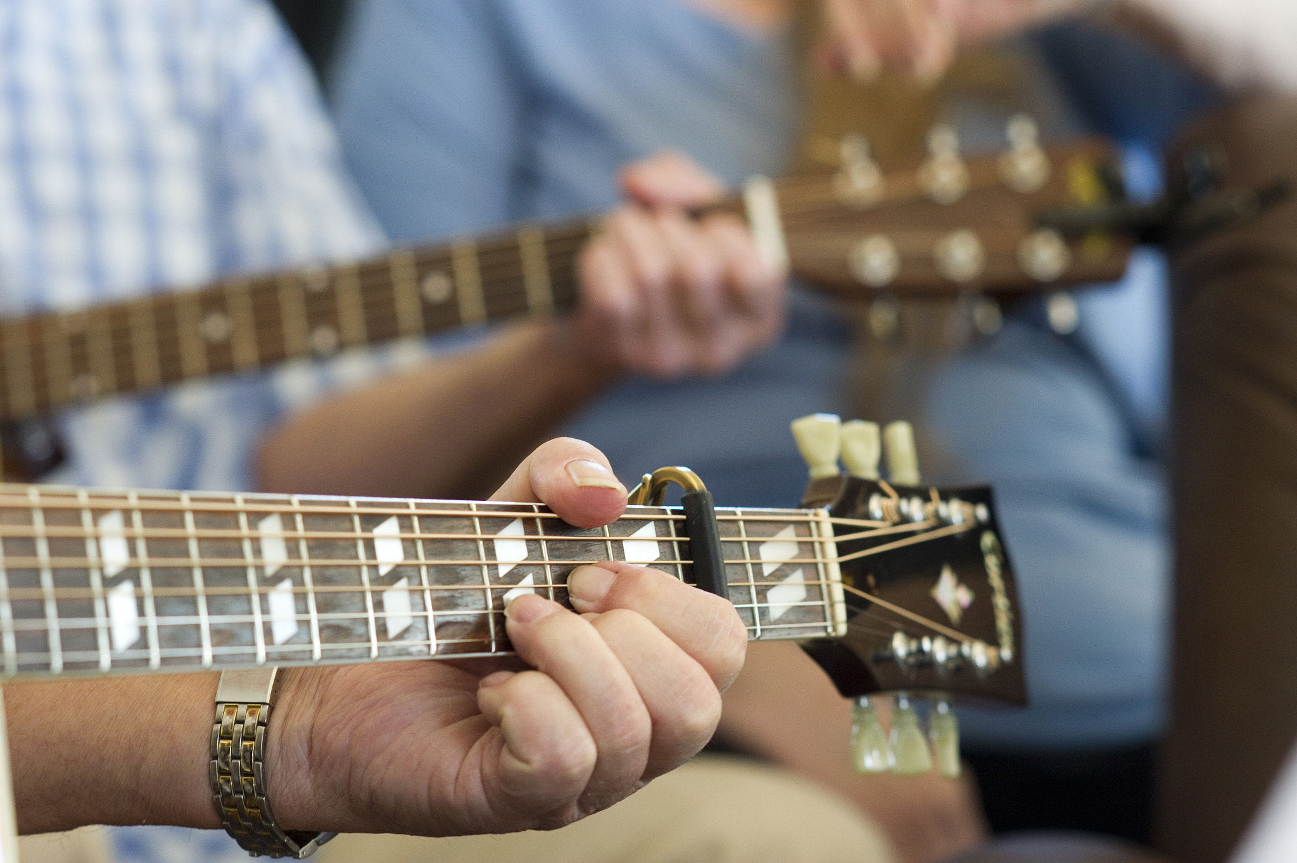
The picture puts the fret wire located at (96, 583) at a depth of 16.0 inches.
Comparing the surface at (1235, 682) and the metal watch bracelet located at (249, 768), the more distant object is the surface at (1235, 682).
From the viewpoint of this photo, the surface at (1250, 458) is 29.0 inches away.
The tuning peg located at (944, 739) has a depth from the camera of 19.8 inches.
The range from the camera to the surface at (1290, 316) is 29.2 inches.
